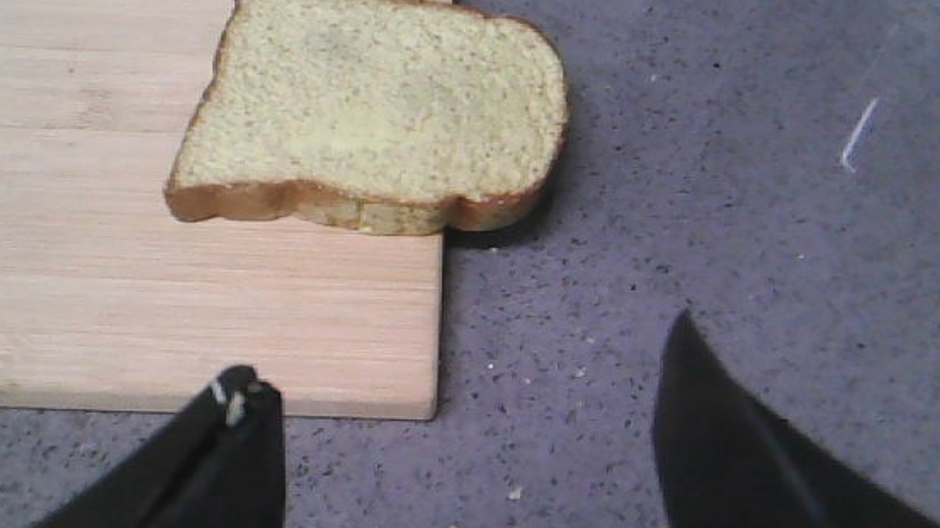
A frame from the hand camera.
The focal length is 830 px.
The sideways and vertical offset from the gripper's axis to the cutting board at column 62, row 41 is 7 inches to the left and 0 inches up.
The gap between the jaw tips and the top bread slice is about 9 inches.
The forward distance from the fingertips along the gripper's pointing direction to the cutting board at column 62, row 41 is 10 inches.
